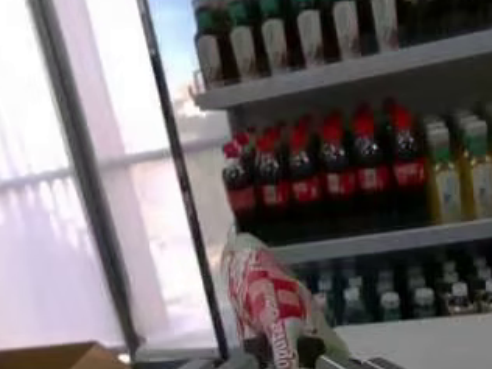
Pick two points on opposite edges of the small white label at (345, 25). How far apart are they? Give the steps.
Physical span ≈ 11.0 cm
Endpoints: (344, 0), (348, 58)
Span in the image = √((348 − 344)² + (58 − 0)²) = 58 px
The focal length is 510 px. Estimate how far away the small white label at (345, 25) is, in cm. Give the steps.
Depth = focal length × physical span / span in the image = 510 × 11.0 / 58 = 96.7 cm
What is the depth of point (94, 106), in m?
1.862
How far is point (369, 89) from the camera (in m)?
1.318
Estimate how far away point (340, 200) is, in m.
1.095
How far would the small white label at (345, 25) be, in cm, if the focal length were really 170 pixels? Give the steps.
Depth = focal length × physical span / span in the image = 170 × 11.0 / 58 = 32.2 cm
